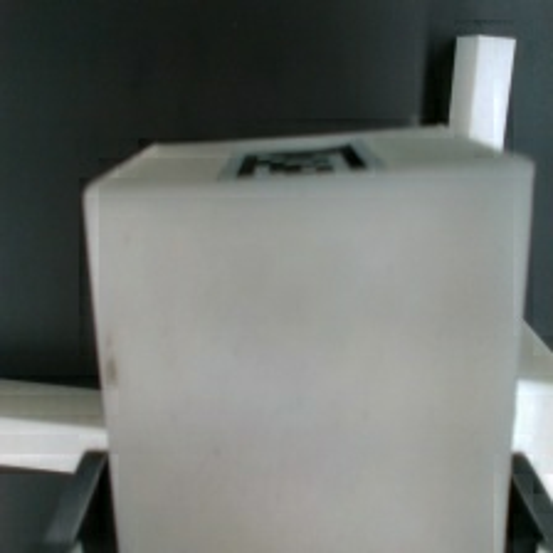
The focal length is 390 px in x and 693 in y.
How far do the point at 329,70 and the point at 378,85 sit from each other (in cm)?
3.2

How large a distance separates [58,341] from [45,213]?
0.053m

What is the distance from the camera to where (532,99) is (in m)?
0.249

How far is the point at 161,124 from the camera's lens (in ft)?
0.832

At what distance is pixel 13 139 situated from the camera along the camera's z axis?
257mm

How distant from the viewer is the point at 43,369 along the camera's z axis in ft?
0.928

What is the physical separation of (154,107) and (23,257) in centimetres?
11.2

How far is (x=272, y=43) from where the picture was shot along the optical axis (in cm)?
24.5

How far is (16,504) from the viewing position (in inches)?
11.66

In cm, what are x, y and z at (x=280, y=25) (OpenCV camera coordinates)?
(0.0, -8.6, 24.4)

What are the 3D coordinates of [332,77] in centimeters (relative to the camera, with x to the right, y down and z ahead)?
(3.3, -7.0, 24.8)

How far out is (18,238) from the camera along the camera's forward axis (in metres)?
0.268

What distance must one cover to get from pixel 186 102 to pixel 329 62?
0.304ft

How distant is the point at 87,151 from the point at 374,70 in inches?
7.41

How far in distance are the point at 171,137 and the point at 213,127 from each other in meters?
0.028

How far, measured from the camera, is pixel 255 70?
0.248 m

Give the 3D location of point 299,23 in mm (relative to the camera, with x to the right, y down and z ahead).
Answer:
(12, -87, 243)

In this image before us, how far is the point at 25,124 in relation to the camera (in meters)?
0.255
